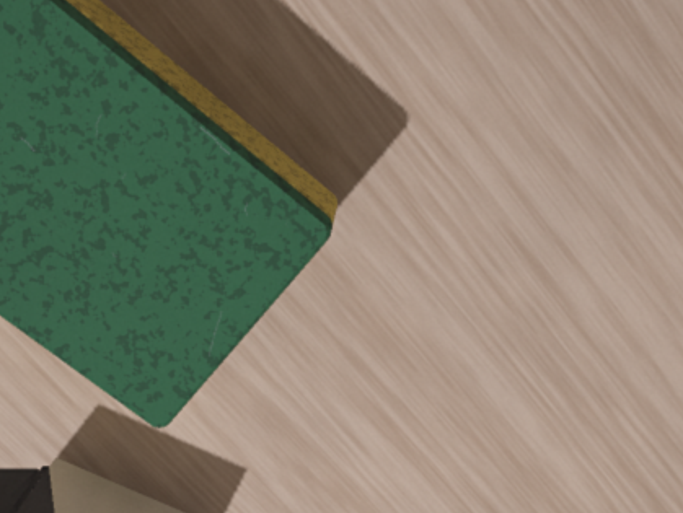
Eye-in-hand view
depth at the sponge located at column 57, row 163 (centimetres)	15
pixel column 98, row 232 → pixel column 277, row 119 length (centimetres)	5
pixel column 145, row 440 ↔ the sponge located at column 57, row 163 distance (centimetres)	9
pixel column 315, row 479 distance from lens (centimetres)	20
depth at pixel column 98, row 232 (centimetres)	15
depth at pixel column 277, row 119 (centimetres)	17
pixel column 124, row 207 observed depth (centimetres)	15
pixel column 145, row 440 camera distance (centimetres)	20
